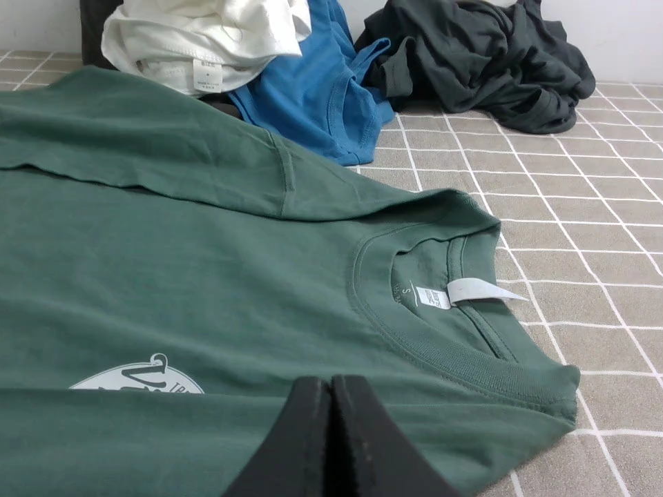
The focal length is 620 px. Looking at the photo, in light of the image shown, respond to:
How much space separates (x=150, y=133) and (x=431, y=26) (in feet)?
1.002

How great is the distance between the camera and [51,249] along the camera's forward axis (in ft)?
1.304

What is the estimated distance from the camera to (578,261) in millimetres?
454

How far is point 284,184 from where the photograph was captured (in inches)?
18.81

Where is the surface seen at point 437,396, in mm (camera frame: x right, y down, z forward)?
(54, 75, 318)

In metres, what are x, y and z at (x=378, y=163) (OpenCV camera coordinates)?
(0.041, -0.075, 0.562)

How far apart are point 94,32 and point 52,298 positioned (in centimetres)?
34.2

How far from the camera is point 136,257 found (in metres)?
0.396

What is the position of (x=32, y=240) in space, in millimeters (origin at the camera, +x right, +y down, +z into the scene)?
(-194, -5, 403)

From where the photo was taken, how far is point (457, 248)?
1.415ft

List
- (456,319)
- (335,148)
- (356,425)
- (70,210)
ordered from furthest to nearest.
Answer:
(335,148) → (70,210) → (456,319) → (356,425)

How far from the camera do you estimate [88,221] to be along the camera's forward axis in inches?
16.77

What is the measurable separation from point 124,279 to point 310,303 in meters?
0.115

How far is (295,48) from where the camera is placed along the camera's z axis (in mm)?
549

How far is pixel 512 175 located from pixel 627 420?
0.278 meters

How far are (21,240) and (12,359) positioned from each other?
0.114 meters

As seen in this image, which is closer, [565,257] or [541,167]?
[565,257]

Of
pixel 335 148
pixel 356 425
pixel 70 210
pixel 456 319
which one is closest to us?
pixel 356 425

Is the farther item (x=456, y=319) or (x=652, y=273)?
(x=652, y=273)

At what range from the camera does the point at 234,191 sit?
1.531 ft

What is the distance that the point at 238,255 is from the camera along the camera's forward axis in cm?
40.2

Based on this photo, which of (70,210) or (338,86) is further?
(338,86)
